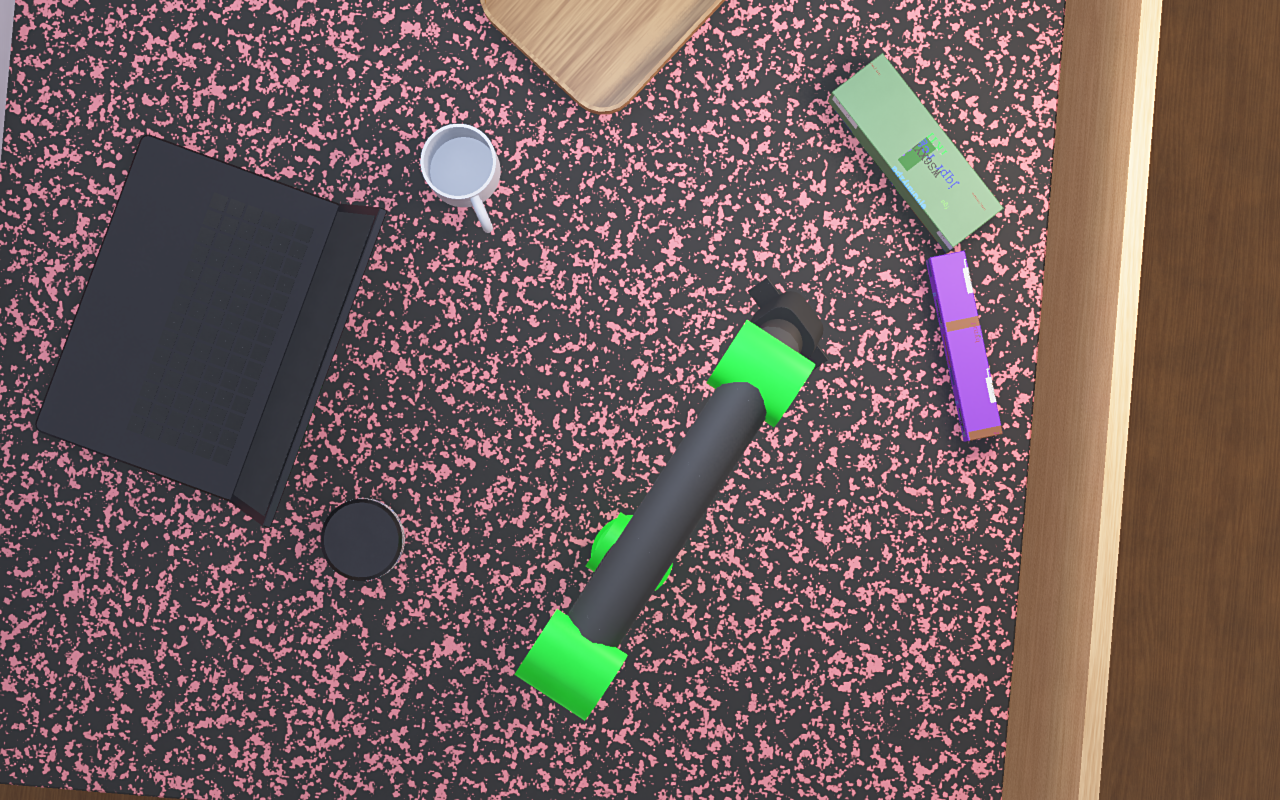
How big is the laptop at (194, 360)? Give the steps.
Physical size ≈ 33.0 cm
Opposite edges: (153, 473), (263, 176)
Apparent size = √((263 - 153)² + (473 - 176)²) = 317 px
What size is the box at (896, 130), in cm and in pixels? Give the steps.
Physical size ≈ 20.1 cm
Opposite edges: (853, 75), (974, 230)
Apparent size = √((974 - 853)² + (230 - 75)²) = 197 px
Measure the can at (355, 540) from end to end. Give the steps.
Physical size ≈ 8.7 cm
Opposite edges: (321, 543), (404, 536)
Apparent size = √((404 - 321)² + (543 - 536)²) = 83 px
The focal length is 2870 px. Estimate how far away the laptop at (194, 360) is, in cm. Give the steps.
Depth = focal length · physical size / apparent size = 2870 · 33.0 / 317 = 298.8 cm
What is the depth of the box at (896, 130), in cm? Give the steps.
Depth = focal length · physical size / apparent size = 2870 · 20.1 / 197 = 292.8 cm
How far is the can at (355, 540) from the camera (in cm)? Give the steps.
Depth = focal length · physical size / apparent size = 2870 · 8.7 / 83 = 300.8 cm
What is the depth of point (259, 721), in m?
2.99
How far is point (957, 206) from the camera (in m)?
2.93
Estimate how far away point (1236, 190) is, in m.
3.75
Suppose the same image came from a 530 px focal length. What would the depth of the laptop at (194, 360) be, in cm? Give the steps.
Depth = focal length · physical size / apparent size = 530 · 33.0 / 317 = 55.2 cm
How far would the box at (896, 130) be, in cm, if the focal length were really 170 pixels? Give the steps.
Depth = focal length · physical size / apparent size = 170 · 20.1 / 197 = 17.3 cm
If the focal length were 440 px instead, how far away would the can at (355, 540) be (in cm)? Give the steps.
Depth = focal length · physical size / apparent size = 440 · 8.7 / 83 = 46.1 cm
